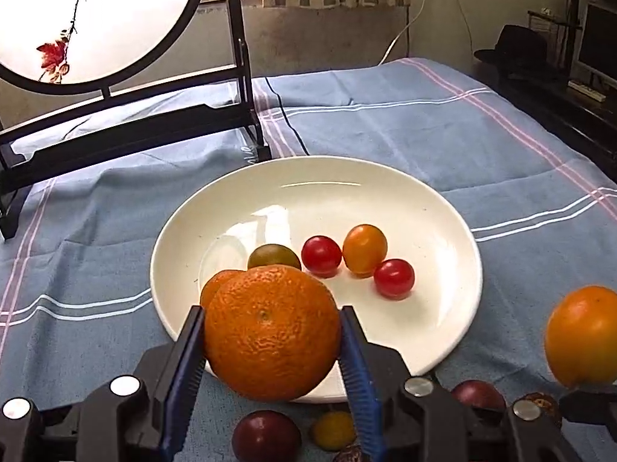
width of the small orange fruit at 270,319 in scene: 4.0cm.
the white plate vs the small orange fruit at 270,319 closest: The small orange fruit.
